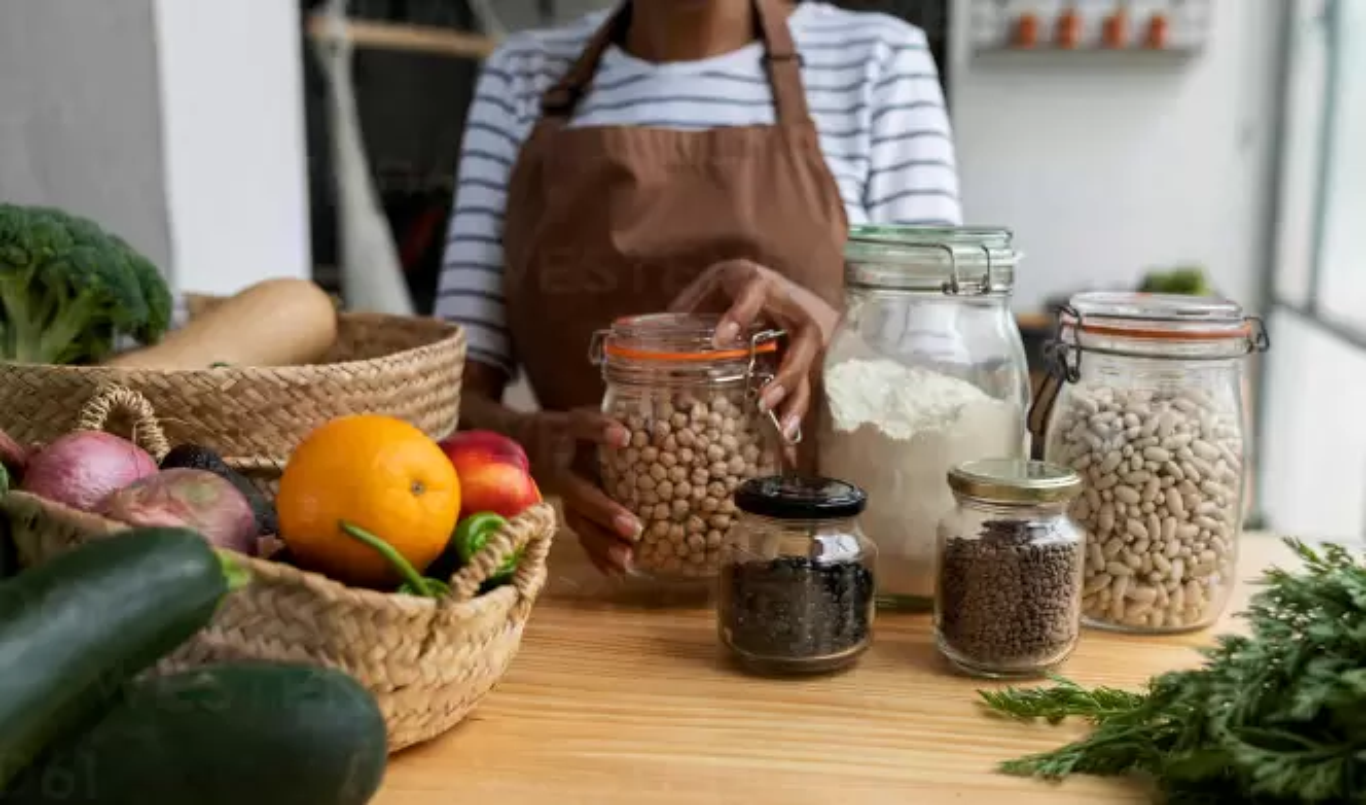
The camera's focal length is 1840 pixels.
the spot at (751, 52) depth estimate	139.4 cm.
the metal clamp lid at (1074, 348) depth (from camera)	101.6 cm.
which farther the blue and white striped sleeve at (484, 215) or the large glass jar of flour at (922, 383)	The blue and white striped sleeve.
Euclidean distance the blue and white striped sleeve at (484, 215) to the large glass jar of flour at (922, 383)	51.0 cm.
